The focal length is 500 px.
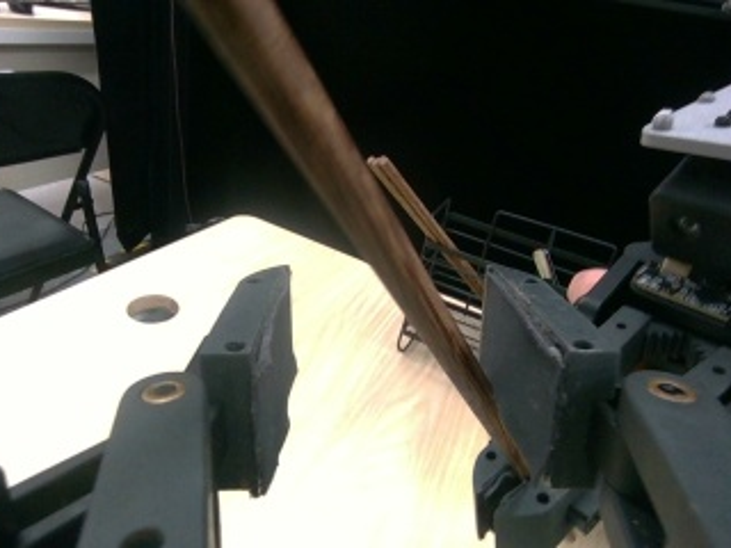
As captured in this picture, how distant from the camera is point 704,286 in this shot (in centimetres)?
17.0

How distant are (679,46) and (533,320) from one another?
1.060m

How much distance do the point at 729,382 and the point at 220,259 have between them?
1.736 feet

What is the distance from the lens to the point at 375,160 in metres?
0.386

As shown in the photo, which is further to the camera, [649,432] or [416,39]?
[416,39]

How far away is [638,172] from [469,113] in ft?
1.184

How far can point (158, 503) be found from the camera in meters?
0.048

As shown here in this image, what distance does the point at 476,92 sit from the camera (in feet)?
3.546

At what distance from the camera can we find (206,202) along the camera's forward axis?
1.610 meters

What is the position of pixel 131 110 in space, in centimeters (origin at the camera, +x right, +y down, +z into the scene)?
(-65.8, -45.9, 135.3)

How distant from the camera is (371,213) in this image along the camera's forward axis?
6.3 centimetres

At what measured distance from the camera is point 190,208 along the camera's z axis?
1.640 m

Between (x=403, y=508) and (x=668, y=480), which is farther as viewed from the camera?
(x=403, y=508)

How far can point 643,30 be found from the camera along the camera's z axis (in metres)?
0.918

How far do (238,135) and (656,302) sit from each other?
142.7cm

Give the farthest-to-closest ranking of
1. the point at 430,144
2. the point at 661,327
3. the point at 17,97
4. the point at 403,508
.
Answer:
the point at 430,144, the point at 17,97, the point at 403,508, the point at 661,327

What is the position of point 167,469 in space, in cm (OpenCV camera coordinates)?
(-2.1, 2.1, 5.3)

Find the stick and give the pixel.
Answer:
[314,126]
